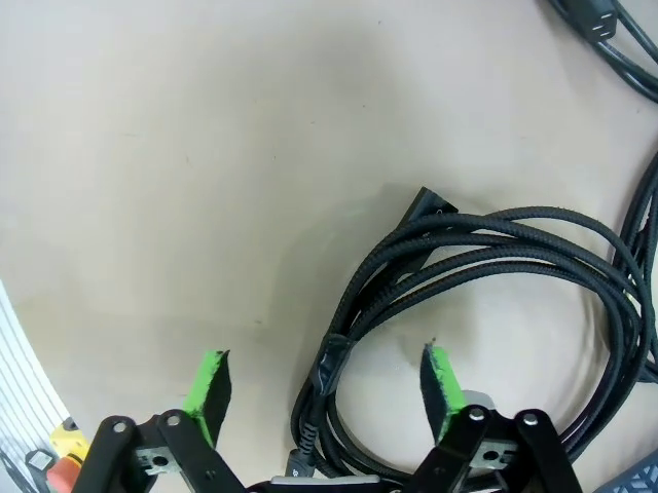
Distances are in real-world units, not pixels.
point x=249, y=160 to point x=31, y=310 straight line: 6 inches.
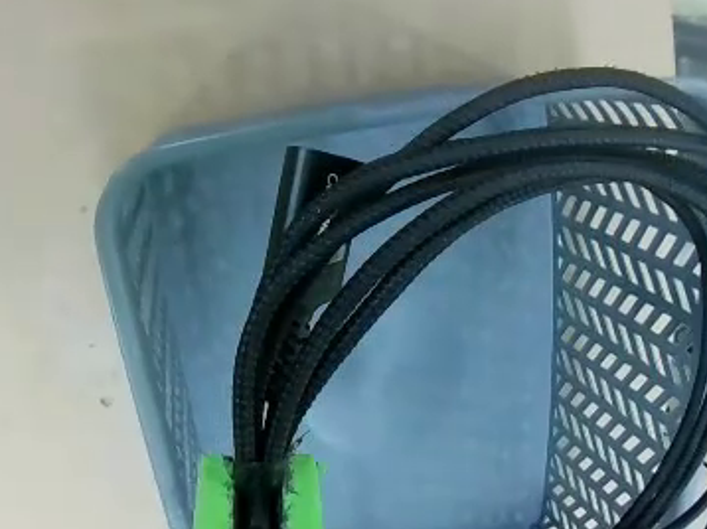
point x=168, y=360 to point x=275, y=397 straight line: 6 inches.
